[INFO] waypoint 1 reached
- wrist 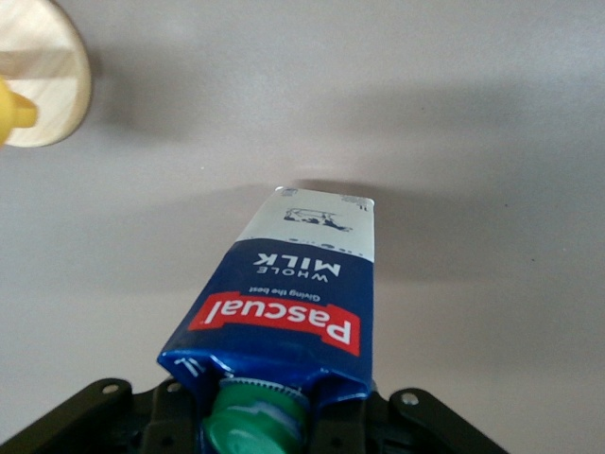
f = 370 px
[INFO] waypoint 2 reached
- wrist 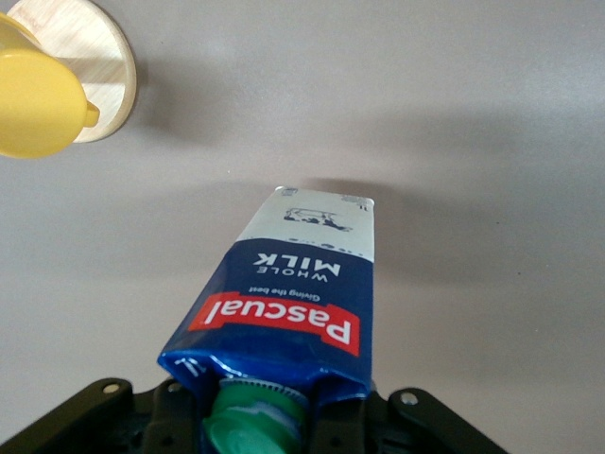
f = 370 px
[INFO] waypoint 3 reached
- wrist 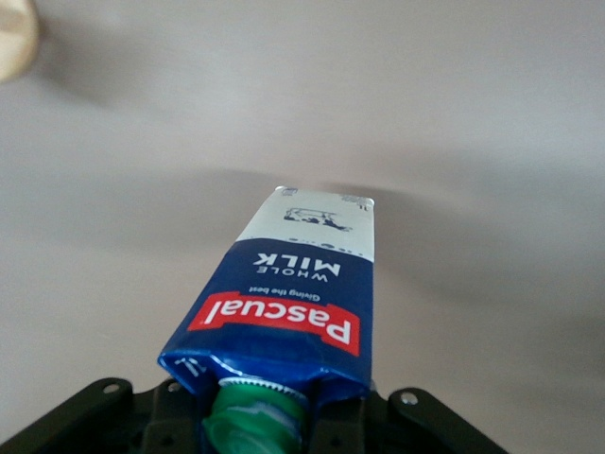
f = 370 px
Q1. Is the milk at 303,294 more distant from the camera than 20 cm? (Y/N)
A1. N.

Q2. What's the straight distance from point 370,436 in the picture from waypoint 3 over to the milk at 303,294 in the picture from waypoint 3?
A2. Straight-line distance, point 370,436 in the picture from waypoint 3 to the milk at 303,294 in the picture from waypoint 3: 5 cm.

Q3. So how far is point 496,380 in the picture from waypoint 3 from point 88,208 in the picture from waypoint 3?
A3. Point 496,380 in the picture from waypoint 3 and point 88,208 in the picture from waypoint 3 are 54 cm apart.

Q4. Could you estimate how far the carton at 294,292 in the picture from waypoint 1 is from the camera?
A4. The camera sees the carton at 294,292 in the picture from waypoint 1 at a depth of 12 cm.

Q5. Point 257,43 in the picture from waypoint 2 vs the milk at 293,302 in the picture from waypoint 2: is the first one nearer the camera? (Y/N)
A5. N.

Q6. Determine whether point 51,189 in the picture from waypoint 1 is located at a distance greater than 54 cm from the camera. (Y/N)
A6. N.

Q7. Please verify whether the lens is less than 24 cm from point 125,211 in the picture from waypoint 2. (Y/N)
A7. N.

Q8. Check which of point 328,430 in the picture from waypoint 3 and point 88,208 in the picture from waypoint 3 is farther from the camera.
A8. Between point 328,430 in the picture from waypoint 3 and point 88,208 in the picture from waypoint 3, the greater distance from the camera belongs to point 88,208 in the picture from waypoint 3.

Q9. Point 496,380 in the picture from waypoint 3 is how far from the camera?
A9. Point 496,380 in the picture from waypoint 3 appears at a camera distance of 45 cm.

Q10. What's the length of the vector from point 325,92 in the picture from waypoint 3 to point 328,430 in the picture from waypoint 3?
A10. Point 328,430 in the picture from waypoint 3 lies at a distance from point 325,92 in the picture from waypoint 3 of about 34 cm.

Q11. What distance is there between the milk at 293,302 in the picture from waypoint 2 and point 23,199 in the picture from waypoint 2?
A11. Taking depth into account, the milk at 293,302 in the picture from waypoint 2 and point 23,199 in the picture from waypoint 2 are 41 cm apart.

